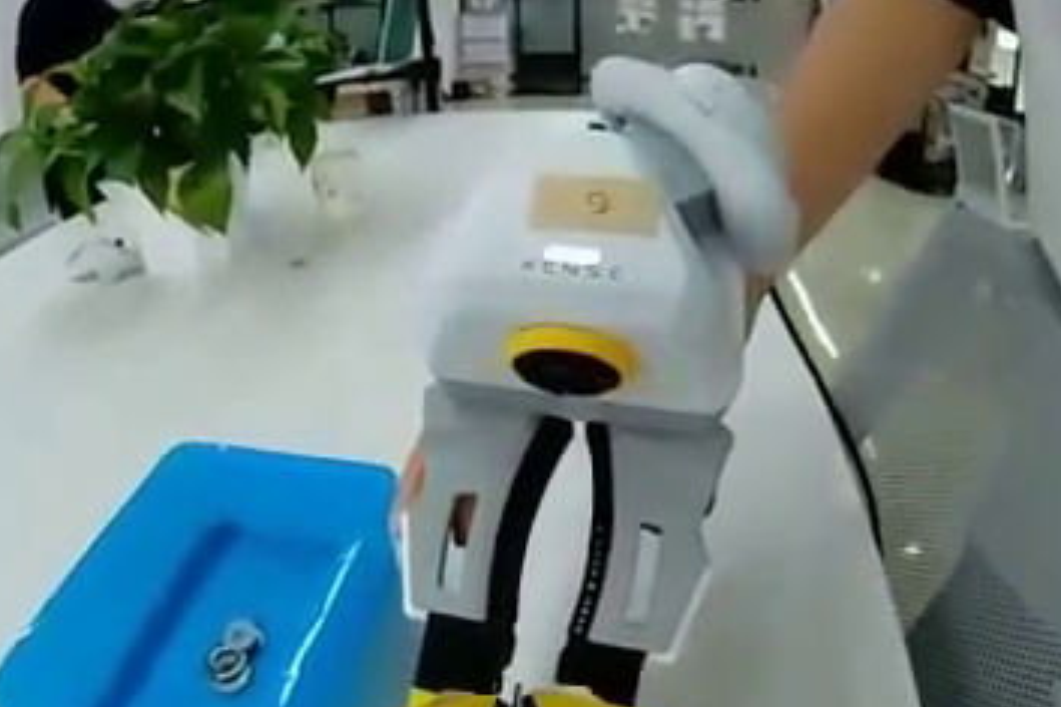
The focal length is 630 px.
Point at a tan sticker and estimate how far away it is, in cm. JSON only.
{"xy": [572, 203], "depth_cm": 12.0}
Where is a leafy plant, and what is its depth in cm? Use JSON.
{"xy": [205, 73], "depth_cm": 45.5}
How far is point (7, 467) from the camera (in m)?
0.35
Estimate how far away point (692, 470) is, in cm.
16.4
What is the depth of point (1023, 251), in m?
0.26
